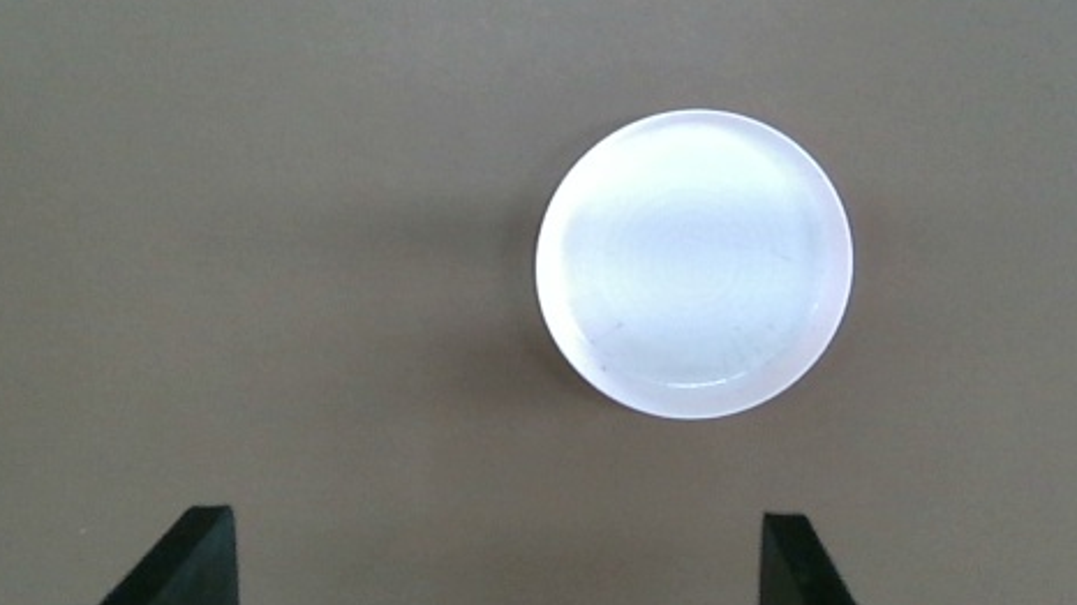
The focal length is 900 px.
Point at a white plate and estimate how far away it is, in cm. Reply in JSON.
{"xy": [694, 238], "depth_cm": 53.8}
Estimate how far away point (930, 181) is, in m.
0.53
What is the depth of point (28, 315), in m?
0.55
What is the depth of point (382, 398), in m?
0.56
